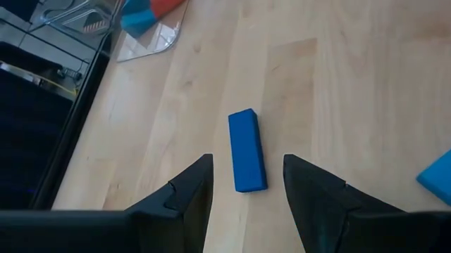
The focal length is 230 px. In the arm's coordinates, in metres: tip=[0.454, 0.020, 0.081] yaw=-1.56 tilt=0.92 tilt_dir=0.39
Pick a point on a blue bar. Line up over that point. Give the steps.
Blue bar: pixel (246, 151)
Where the gripper would land: (289, 199)
Gap right in the image ≈ -0.028 m
Gap up in the image ≈ 0.040 m
Image right, in the arm's axes = (cos(yaw), sin(yaw)) = (cos(-1.56), sin(-1.56)) = (0.011, -1.000)
Image up, in the arm's axes = (-sin(yaw), cos(yaw)) = (1.000, 0.011)
Move = gap right × image right + gap up × image up = -0.028 × (0.011, -1.000) + 0.040 × (1.000, 0.011) = (0.040, 0.028) m
New position = tip + move = (0.454, 0.020) + (0.040, 0.028) = (0.494, 0.048) m
Length of the move = √(0.040² + 0.028²) = 0.049 m
Lined up already (within 0.02 m)? 0.049 ≥ 0.02, so no
